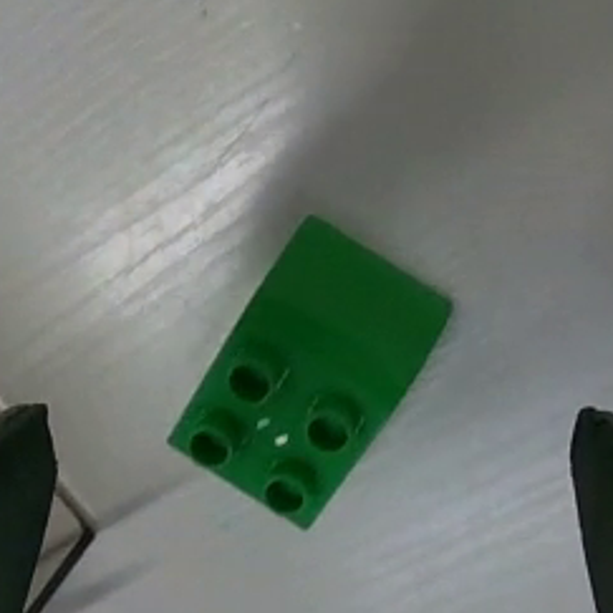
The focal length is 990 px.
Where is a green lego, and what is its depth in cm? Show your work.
Position in the image: (334, 339)
Edges: (240, 487), (382, 261)
Size in the image = sqrt((382 - 240)**2 + (487 - 261)**2) = 267 px
Physical size ~ 4.9 cm
Depth = focal length * physical size / size in the image = 990 * 4.9 / 267 = 18.2 cm
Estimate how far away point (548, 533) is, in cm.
19.5
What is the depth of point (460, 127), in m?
0.170
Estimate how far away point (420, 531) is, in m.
0.201
